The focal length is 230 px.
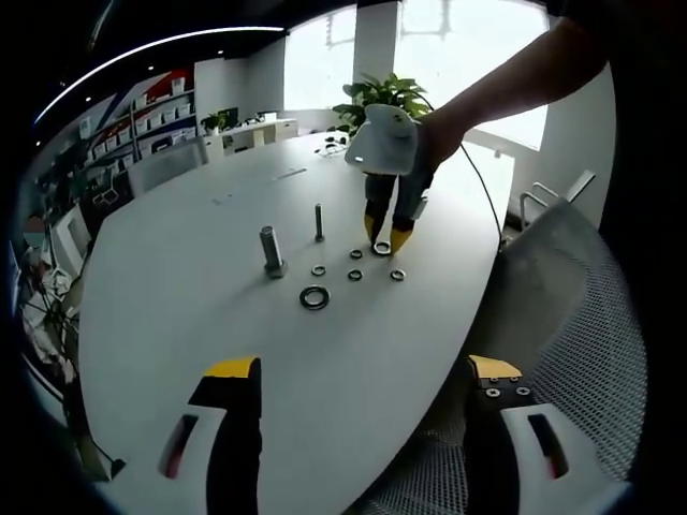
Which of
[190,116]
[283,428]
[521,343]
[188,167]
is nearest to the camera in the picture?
[283,428]

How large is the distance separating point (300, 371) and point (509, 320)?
0.248 metres

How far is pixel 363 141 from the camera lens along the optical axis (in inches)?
8.11

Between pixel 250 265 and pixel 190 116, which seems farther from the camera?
pixel 190 116

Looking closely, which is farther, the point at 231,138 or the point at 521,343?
the point at 231,138

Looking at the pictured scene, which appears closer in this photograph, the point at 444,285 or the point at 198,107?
the point at 444,285

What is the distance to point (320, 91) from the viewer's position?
243.3 centimetres

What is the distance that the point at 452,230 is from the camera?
1.317ft

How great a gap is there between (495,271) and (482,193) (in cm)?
37.4

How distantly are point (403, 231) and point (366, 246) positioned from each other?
7.2 centimetres

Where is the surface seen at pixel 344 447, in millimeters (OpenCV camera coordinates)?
(-9, 150, 138)

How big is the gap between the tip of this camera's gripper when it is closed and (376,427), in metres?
0.090

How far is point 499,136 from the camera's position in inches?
61.17

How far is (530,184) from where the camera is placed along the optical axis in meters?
1.567

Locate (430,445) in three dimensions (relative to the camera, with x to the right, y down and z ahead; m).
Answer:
(0.064, 0.154, 0.136)

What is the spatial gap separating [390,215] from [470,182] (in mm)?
421

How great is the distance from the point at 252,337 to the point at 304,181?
0.462m

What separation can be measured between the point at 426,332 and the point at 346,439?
0.140 metres

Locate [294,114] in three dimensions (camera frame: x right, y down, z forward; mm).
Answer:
(-927, -2274, 2854)

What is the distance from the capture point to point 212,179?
0.641 meters

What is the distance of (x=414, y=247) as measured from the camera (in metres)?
0.352

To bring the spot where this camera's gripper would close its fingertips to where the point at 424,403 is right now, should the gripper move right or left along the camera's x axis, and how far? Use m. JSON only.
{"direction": "right", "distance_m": 0.059}

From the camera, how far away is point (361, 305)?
0.260 meters

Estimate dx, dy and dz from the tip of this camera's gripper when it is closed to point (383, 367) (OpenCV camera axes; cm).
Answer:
(2.4, 4.2, 8.4)

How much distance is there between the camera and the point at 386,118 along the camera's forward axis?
181 mm

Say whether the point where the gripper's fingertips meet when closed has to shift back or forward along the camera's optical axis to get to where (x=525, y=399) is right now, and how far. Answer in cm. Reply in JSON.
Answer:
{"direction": "back", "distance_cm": 5.7}

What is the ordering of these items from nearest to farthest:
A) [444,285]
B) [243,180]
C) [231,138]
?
[444,285] < [243,180] < [231,138]
